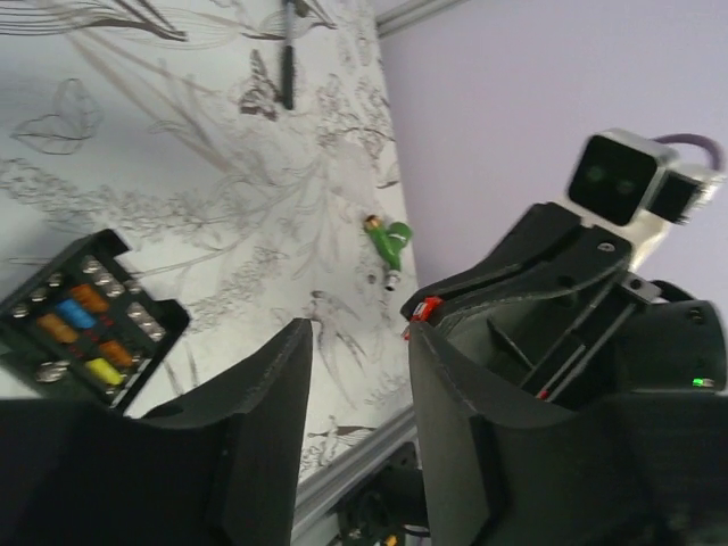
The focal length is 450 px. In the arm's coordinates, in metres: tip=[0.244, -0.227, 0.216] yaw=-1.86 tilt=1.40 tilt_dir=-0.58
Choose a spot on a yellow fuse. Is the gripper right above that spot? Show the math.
Yellow fuse: pixel (97, 366)
Where the gripper would land: (53, 370)
Gap right in the image ~ 0.018 m
Gap up in the image ~ 0.004 m
Image right, in the arm's axes = (cos(yaw), sin(yaw)) = (cos(-1.86), sin(-1.86)) = (-0.285, -0.958)
Image up, in the arm's axes = (-sin(yaw), cos(yaw)) = (0.958, -0.285)
Move = gap right * image right + gap up * image up = 0.018 * (-0.285, -0.958) + 0.004 * (0.958, -0.285) = (-0.001, -0.018) m
New position = tip + move = (0.244, -0.227) + (-0.001, -0.018) = (0.243, -0.245) m
Distance to move = sqrt((-0.001)**2 + (-0.018)**2) = 0.018 m
Lined up (within 0.02 m)? 0.018 < 0.02, so yes
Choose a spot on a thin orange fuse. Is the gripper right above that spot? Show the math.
Thin orange fuse: pixel (84, 295)
Where the gripper would land: (53, 370)
Gap right in the image ~ 0.003 m
Gap up in the image ~ 0.043 m
Image right, in the arm's axes = (cos(yaw), sin(yaw)) = (cos(-1.86), sin(-1.86)) = (-0.285, -0.958)
Image up, in the arm's axes = (-sin(yaw), cos(yaw)) = (0.958, -0.285)
Move = gap right * image right + gap up * image up = 0.003 * (-0.285, -0.958) + 0.043 * (0.958, -0.285) = (0.040, -0.015) m
New position = tip + move = (0.244, -0.227) + (0.040, -0.015) = (0.284, -0.242) m
Distance to move = sqrt(0.040**2 + (-0.015)**2) = 0.043 m
Lined up (within 0.02 m)? 0.043 >= 0.02, so no
